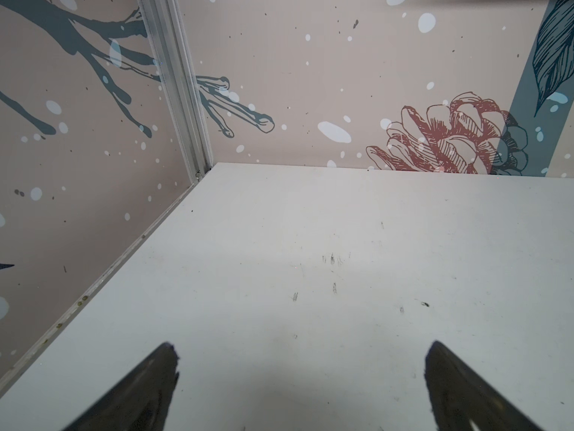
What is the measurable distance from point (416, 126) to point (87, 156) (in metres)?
0.49

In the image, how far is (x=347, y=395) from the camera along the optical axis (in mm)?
182

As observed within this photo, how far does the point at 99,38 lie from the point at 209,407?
1.328ft

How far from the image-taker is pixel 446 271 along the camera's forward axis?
0.847ft

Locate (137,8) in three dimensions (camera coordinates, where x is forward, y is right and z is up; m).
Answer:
(0.373, -0.218, 0.284)

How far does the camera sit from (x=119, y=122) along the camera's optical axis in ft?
1.19

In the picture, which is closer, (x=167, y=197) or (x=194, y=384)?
(x=194, y=384)

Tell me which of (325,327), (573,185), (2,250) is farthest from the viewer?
(573,185)

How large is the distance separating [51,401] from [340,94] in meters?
0.47

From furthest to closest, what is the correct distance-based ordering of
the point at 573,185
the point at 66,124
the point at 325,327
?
1. the point at 573,185
2. the point at 66,124
3. the point at 325,327

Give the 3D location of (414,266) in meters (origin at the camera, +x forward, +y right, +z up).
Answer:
(0.266, 0.137, -0.051)

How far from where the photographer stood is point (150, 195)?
0.43 metres

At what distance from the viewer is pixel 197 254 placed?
1.001 feet

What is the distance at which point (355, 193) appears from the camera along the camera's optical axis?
38.2 cm

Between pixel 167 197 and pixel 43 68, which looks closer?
pixel 43 68

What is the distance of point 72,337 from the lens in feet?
0.77

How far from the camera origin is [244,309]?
24.2cm

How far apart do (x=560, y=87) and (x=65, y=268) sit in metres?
0.71

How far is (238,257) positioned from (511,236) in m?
0.32

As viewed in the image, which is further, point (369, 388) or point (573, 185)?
point (573, 185)

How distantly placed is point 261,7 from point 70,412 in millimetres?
484

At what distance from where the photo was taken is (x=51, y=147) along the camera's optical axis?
11.22 inches

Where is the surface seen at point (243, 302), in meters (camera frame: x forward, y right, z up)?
(0.248, -0.041, -0.078)
